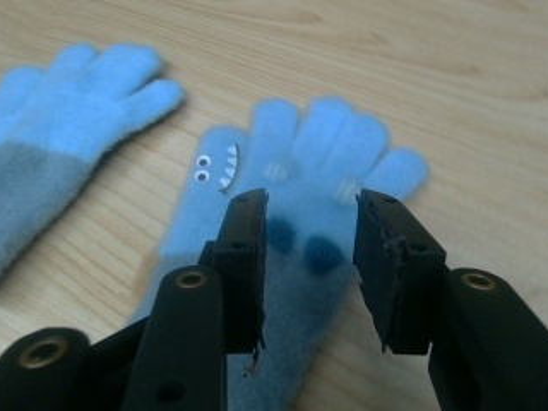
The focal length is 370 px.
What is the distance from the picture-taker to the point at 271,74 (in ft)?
0.597

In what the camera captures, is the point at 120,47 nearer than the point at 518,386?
No

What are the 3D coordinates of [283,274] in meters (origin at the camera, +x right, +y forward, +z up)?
(0.003, 0.117, -0.022)

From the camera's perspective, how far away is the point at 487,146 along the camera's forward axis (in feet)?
0.523

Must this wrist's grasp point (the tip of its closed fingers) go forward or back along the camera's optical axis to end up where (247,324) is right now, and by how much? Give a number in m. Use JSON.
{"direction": "back", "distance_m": 0.035}

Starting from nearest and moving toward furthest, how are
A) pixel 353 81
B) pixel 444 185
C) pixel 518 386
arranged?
pixel 518 386 < pixel 444 185 < pixel 353 81

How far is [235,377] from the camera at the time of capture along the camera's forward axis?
0.098 m

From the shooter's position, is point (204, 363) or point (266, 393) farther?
point (266, 393)

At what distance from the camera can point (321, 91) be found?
0.578ft

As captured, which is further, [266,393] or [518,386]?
[266,393]

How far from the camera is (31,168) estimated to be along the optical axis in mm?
143

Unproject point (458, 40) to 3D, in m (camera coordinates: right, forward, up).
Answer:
(0.095, 0.190, 0.085)

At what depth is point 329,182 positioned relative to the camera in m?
0.135

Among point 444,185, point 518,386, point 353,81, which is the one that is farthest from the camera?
point 353,81

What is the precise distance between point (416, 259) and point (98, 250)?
0.119 metres

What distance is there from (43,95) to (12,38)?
64 millimetres

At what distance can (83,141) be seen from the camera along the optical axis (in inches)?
5.81

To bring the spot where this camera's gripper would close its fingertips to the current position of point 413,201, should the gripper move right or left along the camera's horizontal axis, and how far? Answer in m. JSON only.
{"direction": "right", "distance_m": 0.046}

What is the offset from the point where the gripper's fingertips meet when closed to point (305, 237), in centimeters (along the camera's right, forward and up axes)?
(0.1, 1.3, -0.4)

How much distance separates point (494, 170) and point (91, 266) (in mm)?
165

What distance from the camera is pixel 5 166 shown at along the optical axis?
0.471 ft

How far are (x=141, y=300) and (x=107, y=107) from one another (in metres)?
0.082

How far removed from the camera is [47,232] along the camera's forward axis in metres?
0.147

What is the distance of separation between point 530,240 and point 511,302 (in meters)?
0.095

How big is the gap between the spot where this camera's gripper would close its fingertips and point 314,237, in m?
0.014

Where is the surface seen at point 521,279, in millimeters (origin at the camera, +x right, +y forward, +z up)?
(89, 133, -27)

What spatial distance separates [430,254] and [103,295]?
11.4cm
